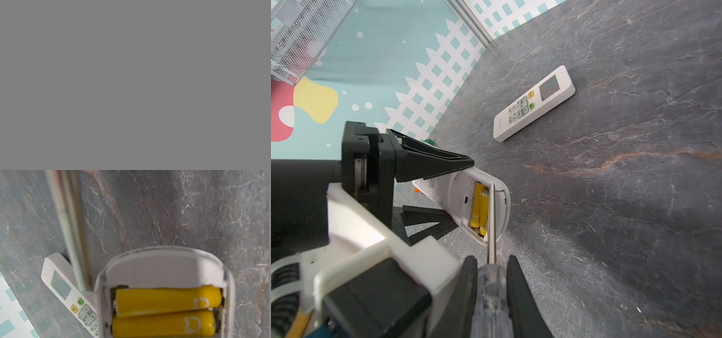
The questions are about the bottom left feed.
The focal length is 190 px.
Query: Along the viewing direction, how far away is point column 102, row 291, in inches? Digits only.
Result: 3
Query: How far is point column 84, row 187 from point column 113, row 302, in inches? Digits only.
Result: 4
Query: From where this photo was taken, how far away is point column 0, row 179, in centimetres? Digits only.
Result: 24
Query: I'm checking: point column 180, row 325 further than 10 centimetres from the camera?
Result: No
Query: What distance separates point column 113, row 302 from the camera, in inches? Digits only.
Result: 3
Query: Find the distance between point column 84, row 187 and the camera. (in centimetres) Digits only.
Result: 16
